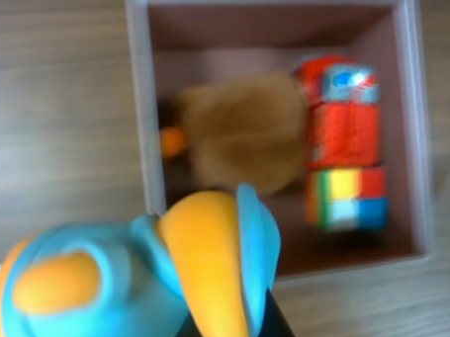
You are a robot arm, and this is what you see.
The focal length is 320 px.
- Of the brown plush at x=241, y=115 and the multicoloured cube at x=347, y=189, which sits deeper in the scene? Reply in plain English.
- Of the brown plush at x=241, y=115 and the multicoloured cube at x=347, y=189, the more distant from the viewpoint is the multicoloured cube.
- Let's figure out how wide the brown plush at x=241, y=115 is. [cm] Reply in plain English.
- From the image, the width of the brown plush at x=241, y=115 is estimated at 8.6 cm.
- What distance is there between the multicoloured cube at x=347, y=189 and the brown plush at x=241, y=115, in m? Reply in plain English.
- In the real scene, the multicoloured cube at x=347, y=189 and the brown plush at x=241, y=115 are separated by 0.110 m, point to point.
